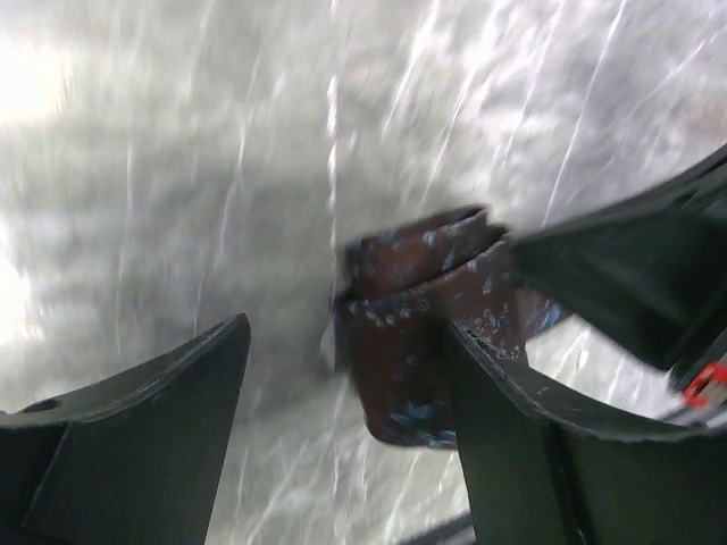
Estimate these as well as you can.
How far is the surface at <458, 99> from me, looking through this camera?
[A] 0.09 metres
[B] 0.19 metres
B

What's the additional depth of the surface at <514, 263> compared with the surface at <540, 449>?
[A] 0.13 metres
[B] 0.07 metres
A

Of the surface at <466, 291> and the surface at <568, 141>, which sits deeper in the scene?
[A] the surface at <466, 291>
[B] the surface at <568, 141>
B

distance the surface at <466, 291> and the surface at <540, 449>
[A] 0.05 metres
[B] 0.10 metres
B

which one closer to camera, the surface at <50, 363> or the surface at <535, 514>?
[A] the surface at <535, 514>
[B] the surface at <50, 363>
A

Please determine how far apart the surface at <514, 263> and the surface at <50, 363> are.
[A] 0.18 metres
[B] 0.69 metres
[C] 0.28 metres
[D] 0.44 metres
A

